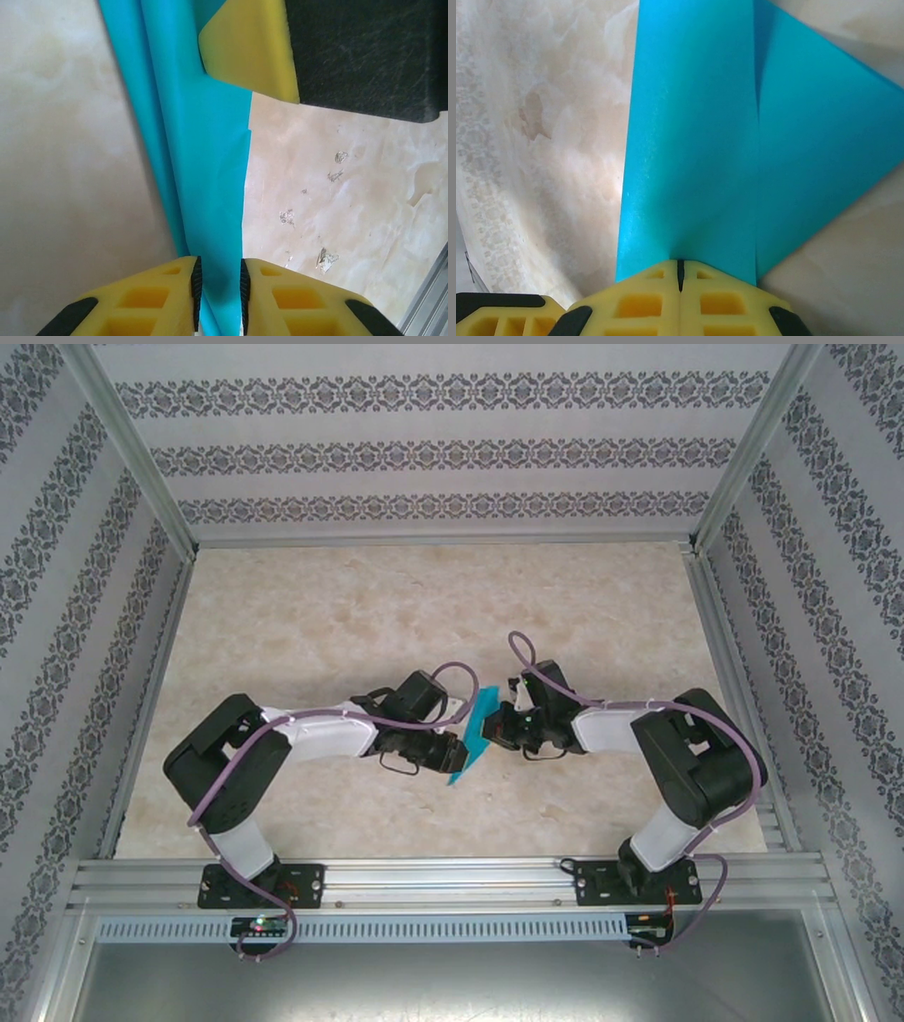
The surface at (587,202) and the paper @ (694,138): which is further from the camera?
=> The surface at (587,202).
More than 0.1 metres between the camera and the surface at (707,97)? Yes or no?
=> No
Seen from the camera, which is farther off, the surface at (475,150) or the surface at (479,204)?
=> The surface at (479,204) is the farther one.
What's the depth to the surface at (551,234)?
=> The camera is 0.185 metres from the surface at (551,234).
